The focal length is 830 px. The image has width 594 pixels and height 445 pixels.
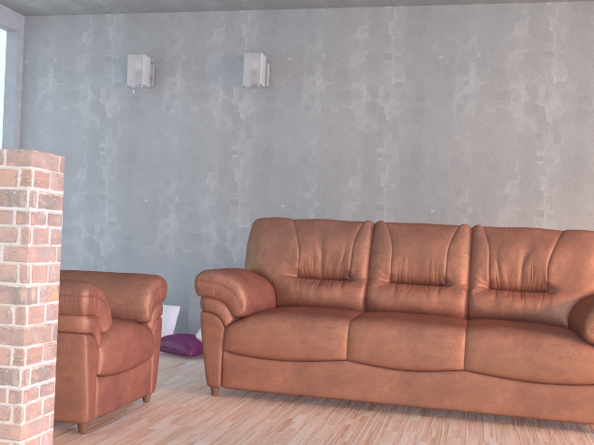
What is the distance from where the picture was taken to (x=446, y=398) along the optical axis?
3983 millimetres

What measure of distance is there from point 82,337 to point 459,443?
1640 mm

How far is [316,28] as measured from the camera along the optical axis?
5.95 meters

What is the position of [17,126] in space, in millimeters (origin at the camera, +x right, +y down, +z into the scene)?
(-2177, -748, 6374)

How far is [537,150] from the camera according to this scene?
5.62 m

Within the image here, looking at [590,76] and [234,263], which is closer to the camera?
[590,76]

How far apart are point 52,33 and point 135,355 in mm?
3595

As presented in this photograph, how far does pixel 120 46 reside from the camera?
6.26m

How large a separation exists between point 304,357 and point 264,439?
79 centimetres

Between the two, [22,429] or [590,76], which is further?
[590,76]

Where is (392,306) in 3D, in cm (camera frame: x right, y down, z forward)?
(53, 47, 462)

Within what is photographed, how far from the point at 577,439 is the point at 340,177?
267 centimetres

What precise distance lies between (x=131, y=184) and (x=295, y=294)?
2032 millimetres

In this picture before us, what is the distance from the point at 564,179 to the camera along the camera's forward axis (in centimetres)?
558

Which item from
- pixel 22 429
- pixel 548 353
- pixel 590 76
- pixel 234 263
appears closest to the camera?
pixel 22 429

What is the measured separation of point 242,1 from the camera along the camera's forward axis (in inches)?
230

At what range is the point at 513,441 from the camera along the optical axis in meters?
3.63

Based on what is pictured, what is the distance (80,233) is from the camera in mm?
6284

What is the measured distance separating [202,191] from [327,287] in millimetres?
1727

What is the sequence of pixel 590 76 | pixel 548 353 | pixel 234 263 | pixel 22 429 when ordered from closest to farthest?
pixel 22 429 < pixel 548 353 < pixel 590 76 < pixel 234 263

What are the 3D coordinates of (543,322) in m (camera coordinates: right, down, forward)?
(1.31, 0.54, 4.49)

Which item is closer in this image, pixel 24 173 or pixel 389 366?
pixel 24 173

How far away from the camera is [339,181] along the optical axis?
5.89 metres
